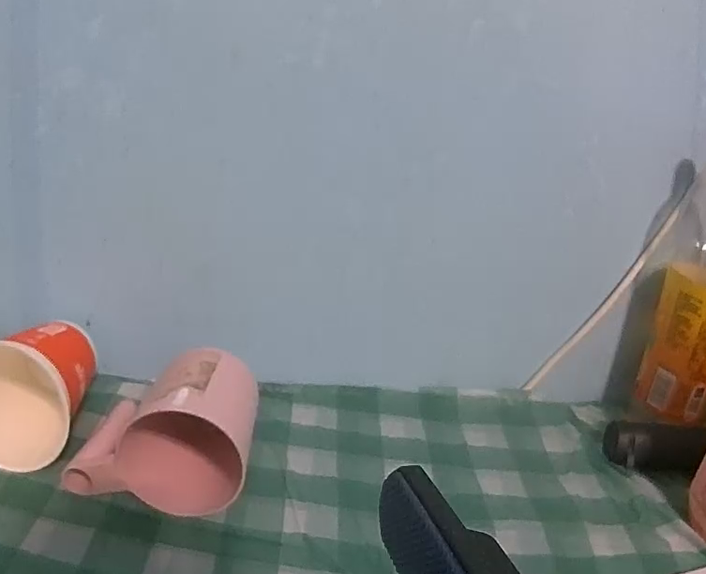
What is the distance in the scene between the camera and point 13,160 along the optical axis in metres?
0.367

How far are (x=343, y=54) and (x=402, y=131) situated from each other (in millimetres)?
69

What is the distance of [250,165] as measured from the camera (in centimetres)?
40.2

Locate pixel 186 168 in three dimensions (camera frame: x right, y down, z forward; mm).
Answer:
(-116, -85, 394)

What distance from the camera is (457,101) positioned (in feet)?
1.347

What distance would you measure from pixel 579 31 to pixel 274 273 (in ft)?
1.030

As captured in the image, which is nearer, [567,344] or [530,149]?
[530,149]

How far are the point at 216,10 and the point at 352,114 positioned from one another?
11.9cm

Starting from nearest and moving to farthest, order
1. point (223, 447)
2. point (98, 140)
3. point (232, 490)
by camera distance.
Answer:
point (232, 490) → point (223, 447) → point (98, 140)

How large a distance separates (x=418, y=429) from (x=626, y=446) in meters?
0.174

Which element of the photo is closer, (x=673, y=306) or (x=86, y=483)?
(x=86, y=483)

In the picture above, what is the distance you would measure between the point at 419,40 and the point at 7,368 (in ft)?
1.181

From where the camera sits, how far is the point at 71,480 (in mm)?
299

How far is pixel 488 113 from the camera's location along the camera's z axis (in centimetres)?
41.7

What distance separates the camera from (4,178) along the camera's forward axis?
369 mm

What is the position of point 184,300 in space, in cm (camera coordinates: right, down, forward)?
(-12.7, 1.0, 42.6)

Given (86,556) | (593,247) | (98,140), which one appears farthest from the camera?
(593,247)

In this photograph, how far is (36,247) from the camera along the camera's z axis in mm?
391

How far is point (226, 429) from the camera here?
0.290 m

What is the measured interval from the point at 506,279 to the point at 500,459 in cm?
14.0

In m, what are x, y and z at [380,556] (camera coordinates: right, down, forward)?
(0.023, 0.149, 0.303)

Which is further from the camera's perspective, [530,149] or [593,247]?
[593,247]

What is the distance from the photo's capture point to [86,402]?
391mm
